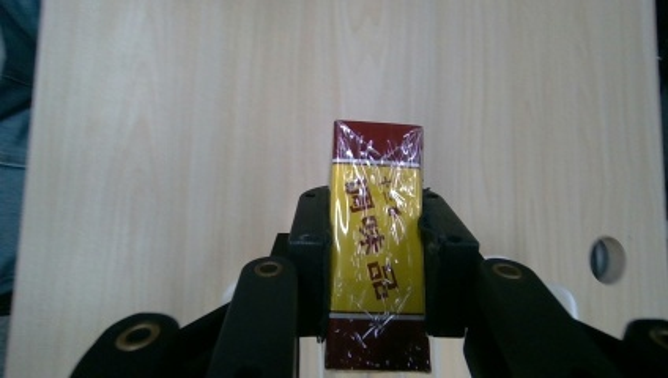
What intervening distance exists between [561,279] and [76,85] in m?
0.454

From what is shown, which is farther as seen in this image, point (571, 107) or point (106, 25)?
point (571, 107)

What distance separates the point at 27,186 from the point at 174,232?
10.1cm

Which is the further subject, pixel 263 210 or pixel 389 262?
pixel 263 210

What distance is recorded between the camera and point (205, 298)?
0.257 metres

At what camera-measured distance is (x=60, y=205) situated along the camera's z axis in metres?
0.240

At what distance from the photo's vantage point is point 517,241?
0.328 metres

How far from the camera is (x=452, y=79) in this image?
1.069 ft

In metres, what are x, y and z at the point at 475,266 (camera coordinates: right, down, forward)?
(0.030, 0.017, 0.073)

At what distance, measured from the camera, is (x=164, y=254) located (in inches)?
9.96

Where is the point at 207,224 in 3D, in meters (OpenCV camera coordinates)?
(-0.097, 0.027, 0.262)

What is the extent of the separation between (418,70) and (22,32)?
1.302 feet

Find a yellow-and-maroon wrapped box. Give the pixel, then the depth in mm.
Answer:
(377, 237), 84 mm

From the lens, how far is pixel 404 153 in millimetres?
90

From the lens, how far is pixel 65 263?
0.238 metres

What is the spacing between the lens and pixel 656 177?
0.377 metres

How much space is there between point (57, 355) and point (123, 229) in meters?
0.093
